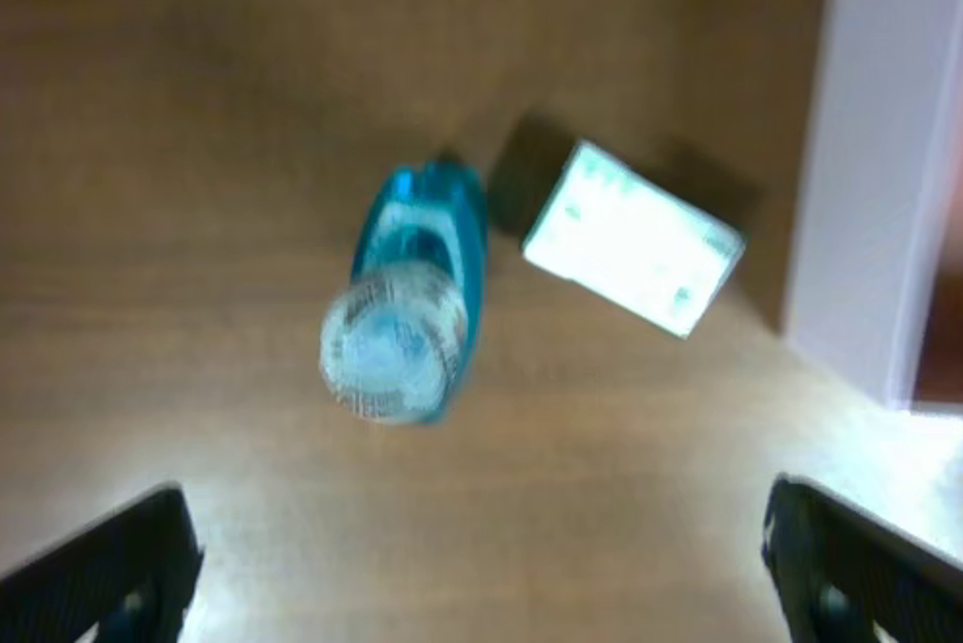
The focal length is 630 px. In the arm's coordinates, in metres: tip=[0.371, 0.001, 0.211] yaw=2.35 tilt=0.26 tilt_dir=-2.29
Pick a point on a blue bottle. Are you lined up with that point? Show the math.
Blue bottle: at (406, 379)
Where the gripper would land: (497, 275)
Offset right in the image ~ -0.025 m
Offset up in the image ~ -0.009 m
Image right, in the arm's axes = (cos(yaw), sin(yaw)) = (cos(2.35), sin(2.35)) = (-0.703, 0.711)
Image up, in the arm's axes = (-sin(yaw), cos(yaw)) = (-0.711, -0.703)
Move = offset right * image right + offset up * image up = -0.025 * (-0.703, 0.711) + (-0.009) * (-0.711, -0.703) = (0.024, -0.011) m
Goal = tip + move = (0.371, 0.001) + (0.024, -0.011) = (0.395, -0.010) m
Length of the move = sqrt(0.024**2 + (-0.011)**2) = 0.026 m
Lined up (within 0.02 m)? 0.026 >= 0.02, so no
